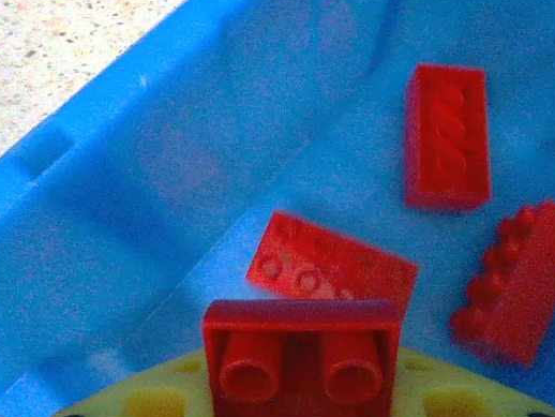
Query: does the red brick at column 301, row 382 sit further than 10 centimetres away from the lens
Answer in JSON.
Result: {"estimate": false}
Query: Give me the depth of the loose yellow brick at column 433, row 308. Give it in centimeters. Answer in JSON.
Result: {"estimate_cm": null}
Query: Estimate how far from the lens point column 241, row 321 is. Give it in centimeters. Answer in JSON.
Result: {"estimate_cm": 7}
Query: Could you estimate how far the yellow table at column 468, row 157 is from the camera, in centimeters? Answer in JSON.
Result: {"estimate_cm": null}
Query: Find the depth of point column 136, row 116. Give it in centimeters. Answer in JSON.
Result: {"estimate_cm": 10}
